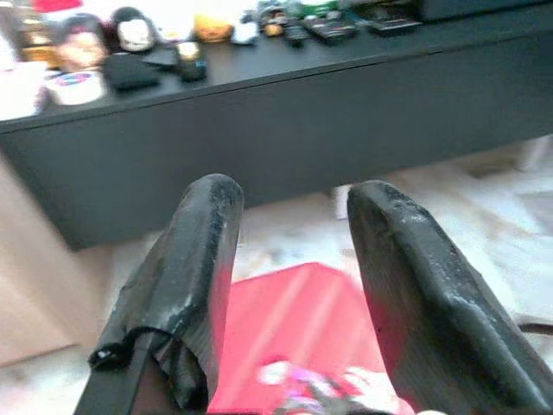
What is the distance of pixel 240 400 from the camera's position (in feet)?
1.142

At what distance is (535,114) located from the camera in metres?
0.961

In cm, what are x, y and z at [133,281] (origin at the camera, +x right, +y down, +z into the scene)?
(-2.6, 1.4, 6.3)

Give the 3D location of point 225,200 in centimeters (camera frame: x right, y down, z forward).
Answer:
(-1.2, -0.1, 8.1)

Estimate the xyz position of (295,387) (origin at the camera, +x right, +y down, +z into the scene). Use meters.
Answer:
(0.021, 0.185, 0.353)

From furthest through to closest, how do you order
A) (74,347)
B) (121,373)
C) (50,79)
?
(74,347)
(50,79)
(121,373)

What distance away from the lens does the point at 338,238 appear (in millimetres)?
1084

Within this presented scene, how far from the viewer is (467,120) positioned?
2.979ft

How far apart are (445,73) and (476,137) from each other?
24.7 centimetres

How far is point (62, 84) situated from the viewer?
0.657 meters

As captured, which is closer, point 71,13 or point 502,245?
point 71,13

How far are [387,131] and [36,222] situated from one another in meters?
0.814

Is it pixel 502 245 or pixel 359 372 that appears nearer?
pixel 359 372

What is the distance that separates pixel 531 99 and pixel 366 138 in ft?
1.562

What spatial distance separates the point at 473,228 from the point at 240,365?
94.7cm

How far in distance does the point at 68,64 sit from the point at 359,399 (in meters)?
0.847

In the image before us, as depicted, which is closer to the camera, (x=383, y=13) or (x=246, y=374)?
(x=246, y=374)

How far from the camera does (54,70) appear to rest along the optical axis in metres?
0.794

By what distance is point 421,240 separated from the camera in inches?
2.52

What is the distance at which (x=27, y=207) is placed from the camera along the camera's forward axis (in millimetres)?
697

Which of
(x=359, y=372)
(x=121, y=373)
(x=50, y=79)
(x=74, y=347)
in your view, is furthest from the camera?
(x=74, y=347)

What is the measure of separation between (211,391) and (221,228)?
33 mm

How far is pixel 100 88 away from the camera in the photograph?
0.686 meters
